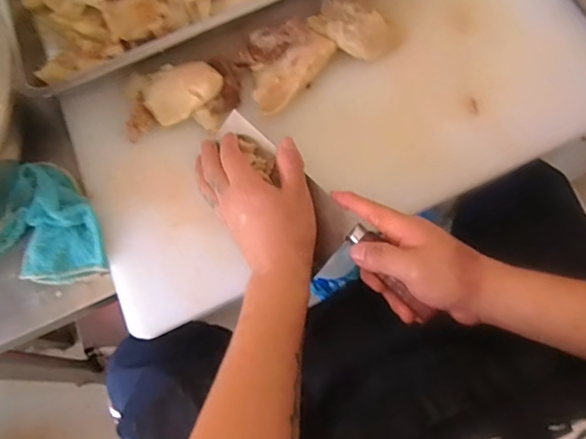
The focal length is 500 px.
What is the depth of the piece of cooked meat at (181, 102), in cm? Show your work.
Edge pixels: (132, 105), (240, 91)
Physical size ≈ 12.2 cm
Size in pixels = √((240 - 132)² + (105 - 91)²) = 109 px
Distance from the camera = focal length × physical size / size in pixels = 500 × 12.2 / 109 = 56.0 cm
